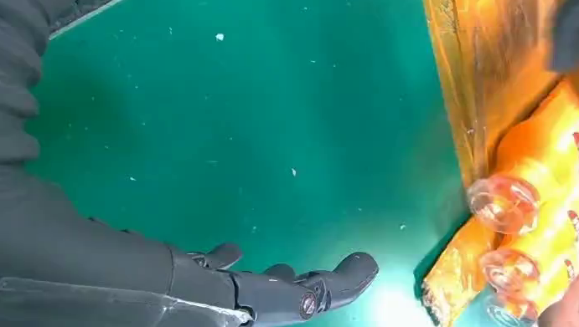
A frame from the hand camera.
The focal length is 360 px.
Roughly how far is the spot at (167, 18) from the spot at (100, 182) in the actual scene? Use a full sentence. The actual distance between the spot at (167, 18) and the spot at (100, 182) is close to 0.091 m.
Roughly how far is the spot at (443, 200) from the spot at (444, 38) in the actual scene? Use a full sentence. The vector from the spot at (443, 200) to the spot at (444, 38) has a length of 0.168 m.
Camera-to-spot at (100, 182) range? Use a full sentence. The z-distance from the camera to the spot at (100, 182) is 0.185 m.
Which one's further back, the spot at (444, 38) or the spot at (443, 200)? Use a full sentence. Of the two, the spot at (444, 38) and the spot at (443, 200), the farther is the spot at (443, 200).
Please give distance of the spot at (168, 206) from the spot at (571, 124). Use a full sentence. As the crow flies, the spot at (168, 206) to the spot at (571, 124) is 0.418 m.
